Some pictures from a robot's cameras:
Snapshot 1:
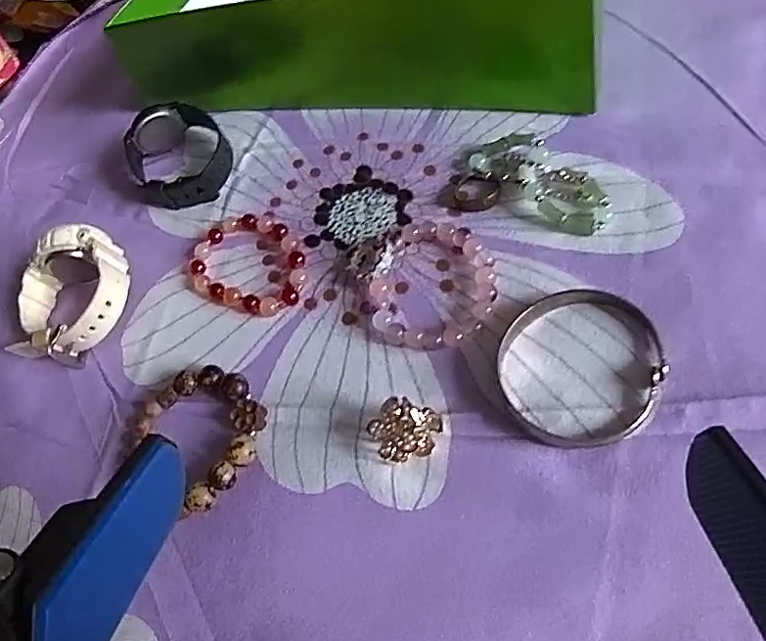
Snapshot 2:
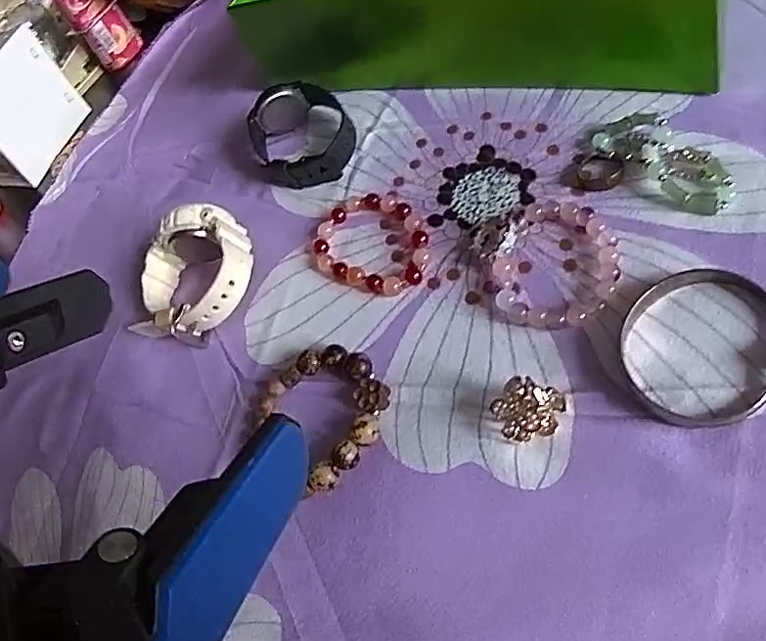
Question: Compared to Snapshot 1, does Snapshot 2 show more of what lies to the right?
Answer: No.

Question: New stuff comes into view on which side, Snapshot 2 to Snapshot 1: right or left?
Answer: Right.

